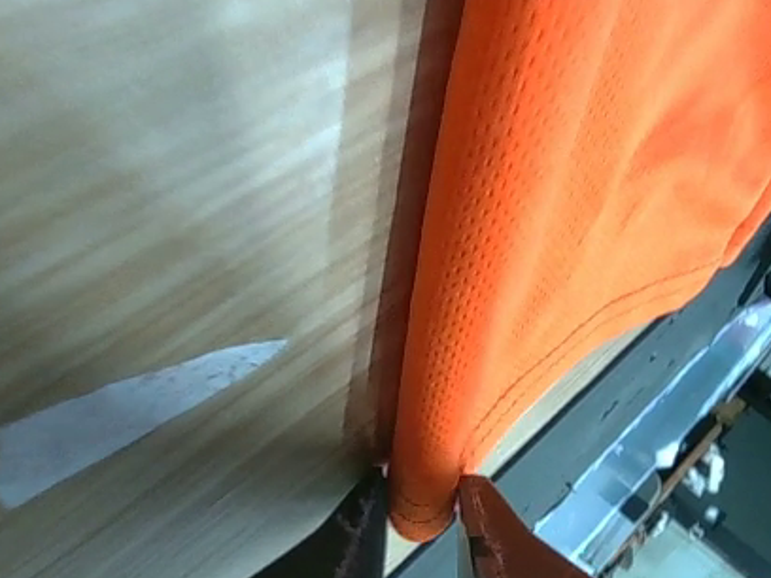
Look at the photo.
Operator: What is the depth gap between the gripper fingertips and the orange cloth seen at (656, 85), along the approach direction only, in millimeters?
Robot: ~39 millimeters.
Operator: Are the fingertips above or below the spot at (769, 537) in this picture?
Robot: Above.
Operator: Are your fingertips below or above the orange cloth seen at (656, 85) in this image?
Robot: Below.
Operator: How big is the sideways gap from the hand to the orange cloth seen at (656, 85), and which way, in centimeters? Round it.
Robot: Right 4 centimeters.
